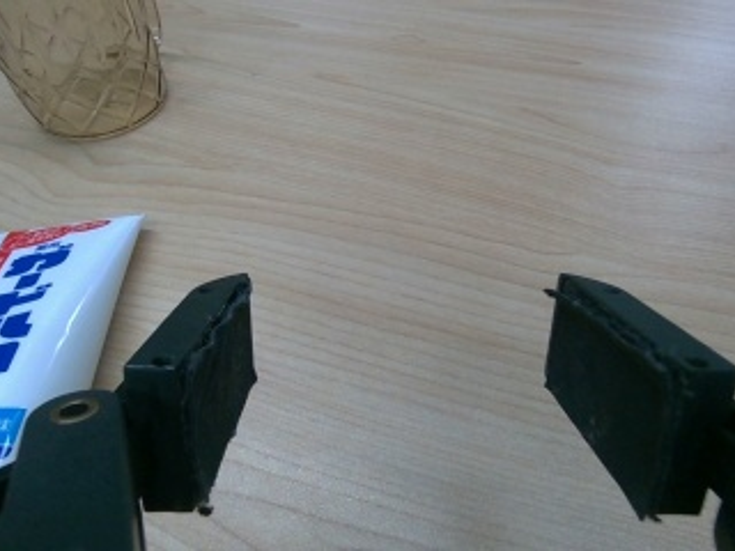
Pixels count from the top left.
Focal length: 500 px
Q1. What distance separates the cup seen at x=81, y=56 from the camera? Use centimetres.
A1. 22.5 centimetres

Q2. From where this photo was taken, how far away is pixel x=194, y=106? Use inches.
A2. 10.5 inches

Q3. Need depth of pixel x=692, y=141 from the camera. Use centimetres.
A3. 24.5 centimetres

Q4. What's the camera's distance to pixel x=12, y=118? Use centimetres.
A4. 26.4 centimetres

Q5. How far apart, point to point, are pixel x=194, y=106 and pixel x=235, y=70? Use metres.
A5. 0.041 metres

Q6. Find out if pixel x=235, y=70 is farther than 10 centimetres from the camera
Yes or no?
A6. yes

